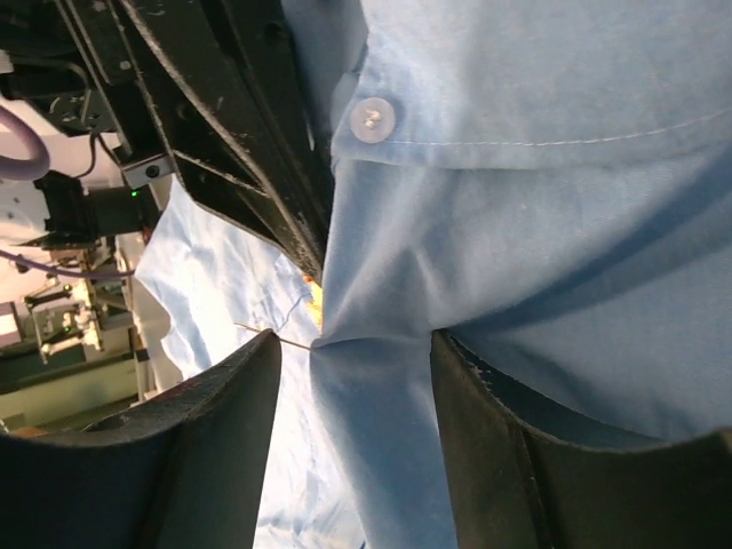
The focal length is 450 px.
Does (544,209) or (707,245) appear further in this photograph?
(544,209)

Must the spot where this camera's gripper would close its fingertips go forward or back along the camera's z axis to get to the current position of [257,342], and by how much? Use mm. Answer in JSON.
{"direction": "back", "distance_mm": 20}

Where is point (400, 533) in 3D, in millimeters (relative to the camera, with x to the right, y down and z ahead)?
(13, 92, 160)

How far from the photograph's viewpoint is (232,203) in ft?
0.599

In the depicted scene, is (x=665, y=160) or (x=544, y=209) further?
(x=544, y=209)

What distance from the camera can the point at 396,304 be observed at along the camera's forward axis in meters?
0.136

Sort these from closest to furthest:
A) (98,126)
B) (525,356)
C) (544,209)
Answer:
1. (544,209)
2. (525,356)
3. (98,126)

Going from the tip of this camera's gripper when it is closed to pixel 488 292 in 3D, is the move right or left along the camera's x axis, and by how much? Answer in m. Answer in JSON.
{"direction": "right", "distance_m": 0.036}

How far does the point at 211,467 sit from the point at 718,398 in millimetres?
100

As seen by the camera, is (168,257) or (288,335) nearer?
(288,335)

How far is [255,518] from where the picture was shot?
0.115 metres

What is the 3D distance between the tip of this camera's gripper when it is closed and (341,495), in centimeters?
16.0

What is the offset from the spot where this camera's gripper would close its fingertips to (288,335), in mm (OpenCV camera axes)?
(-44, 15, 129)

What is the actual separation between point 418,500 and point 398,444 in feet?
0.072

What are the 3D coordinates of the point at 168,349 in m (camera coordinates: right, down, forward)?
(-0.260, 0.094, 0.588)

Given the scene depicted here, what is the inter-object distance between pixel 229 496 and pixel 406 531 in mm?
93

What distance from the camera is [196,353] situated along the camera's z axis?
517mm

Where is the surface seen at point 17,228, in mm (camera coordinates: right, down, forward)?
(-367, -53, 467)

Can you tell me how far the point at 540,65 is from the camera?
0.307ft

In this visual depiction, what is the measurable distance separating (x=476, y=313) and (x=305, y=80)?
9.7 cm

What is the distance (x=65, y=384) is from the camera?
11.013 ft

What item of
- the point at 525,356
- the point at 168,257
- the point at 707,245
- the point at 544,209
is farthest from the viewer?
the point at 168,257

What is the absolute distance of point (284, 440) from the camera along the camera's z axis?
33.2 cm

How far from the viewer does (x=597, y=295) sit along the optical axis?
10.6 centimetres

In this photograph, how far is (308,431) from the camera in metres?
0.289

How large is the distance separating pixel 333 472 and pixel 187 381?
19.3cm

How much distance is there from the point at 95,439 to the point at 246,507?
0.055 meters
